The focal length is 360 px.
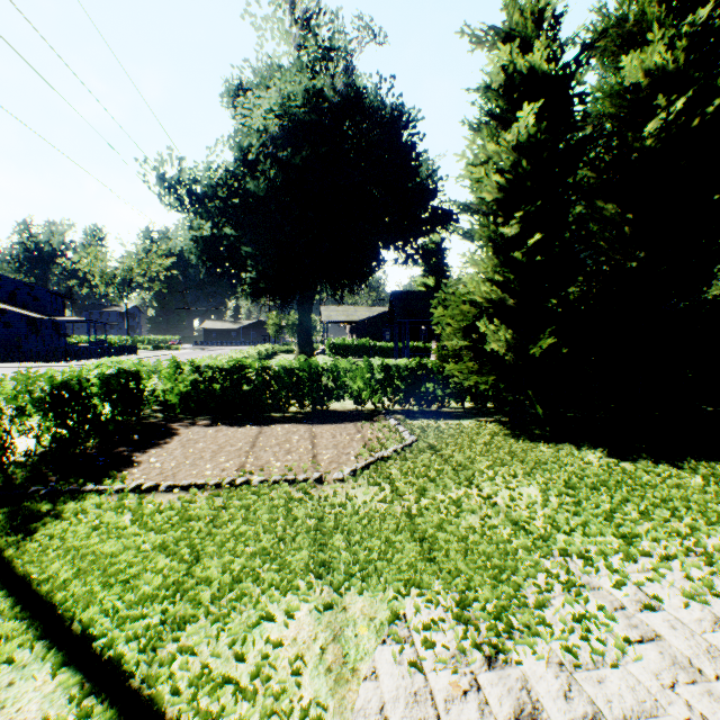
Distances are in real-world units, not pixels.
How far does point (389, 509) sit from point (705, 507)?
15.7ft

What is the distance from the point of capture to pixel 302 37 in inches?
793

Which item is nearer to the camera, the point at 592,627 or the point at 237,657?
the point at 237,657

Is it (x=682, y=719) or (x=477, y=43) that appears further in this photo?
(x=477, y=43)

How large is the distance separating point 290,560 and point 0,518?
434cm

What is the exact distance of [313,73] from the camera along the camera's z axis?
21188 mm

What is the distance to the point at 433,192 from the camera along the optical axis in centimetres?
3072

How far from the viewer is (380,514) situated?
17.0 feet

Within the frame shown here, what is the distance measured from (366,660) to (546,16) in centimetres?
1435

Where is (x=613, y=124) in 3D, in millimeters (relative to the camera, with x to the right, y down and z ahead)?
(7377, -6854, 10469)

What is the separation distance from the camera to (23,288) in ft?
145

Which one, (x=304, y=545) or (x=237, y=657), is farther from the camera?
(x=304, y=545)

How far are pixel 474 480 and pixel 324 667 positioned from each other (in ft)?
14.4

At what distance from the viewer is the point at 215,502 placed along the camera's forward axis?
5.52 metres

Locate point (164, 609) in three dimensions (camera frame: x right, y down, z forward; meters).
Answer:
(-1.83, 2.33, 3.37)

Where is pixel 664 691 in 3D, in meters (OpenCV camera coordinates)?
(2.24, 2.44, 2.65)

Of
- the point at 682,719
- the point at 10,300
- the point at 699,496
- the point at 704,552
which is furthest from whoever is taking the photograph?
the point at 10,300

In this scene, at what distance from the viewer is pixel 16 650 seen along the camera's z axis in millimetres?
2881

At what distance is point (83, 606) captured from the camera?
338cm

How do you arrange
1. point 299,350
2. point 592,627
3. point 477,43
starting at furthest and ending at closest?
point 299,350
point 477,43
point 592,627

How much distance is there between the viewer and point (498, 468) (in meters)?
6.96

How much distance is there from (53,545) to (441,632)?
4578 mm

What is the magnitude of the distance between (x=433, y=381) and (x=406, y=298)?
6.23 metres
